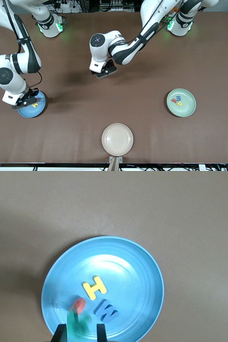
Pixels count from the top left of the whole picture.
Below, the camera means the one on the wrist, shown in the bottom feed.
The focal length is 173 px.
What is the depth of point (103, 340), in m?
0.128
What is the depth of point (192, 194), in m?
0.287
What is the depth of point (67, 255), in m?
0.244
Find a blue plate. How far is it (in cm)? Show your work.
Location: (136, 274)
Edge pixels: (41, 309), (163, 280)
Size in pixels = sqrt((163 - 41)^2 + (309 - 280)^2) = 125 px
Physical size: about 19.5 cm
Depth = focal length * physical size / size in pixels = 173 * 19.5 / 125 = 27.0 cm
